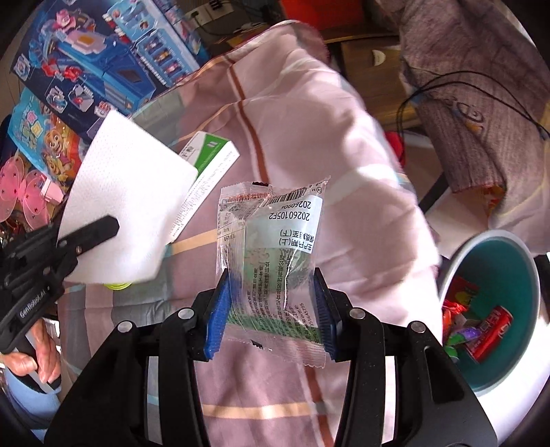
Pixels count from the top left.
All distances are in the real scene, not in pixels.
Question: what is distance between pixel (x=196, y=323) and pixel (x=242, y=296)
Answer: Approx. 1.3 in

Question: what is distance of pixel (x=294, y=132) to the camera
Answer: Approx. 8.9 in

Question: How far is pixel (x=109, y=110) from me, looking through this camera?
Answer: Approx. 14.5 in

